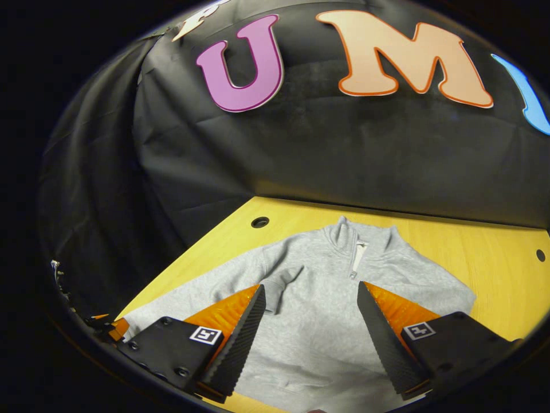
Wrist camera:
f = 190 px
The spot at (382, 82) is how far from the spot at (193, 123), in centimetres? Leave out the unit.
Answer:
54.2
Camera-to-spot at (405, 144) range, in centimetres? Leave out the unit.
Answer:
30.2
What distance separates the spot at (193, 123) from the camera, in centimetres? Leave out the unit.
Answer:
50.2
Please report the distance between the lens and the spot at (382, 82). Give it in centimetres. Leave out the unit.
Answer:
24.2
Depth to the spot at (323, 347), please. Give it in centimetres. Leave out the unit.
Answer:
18.1
From the spot at (201, 284), how far is the spot at (377, 120), in centimetres? Leave out the unit.
Answer:
54.8
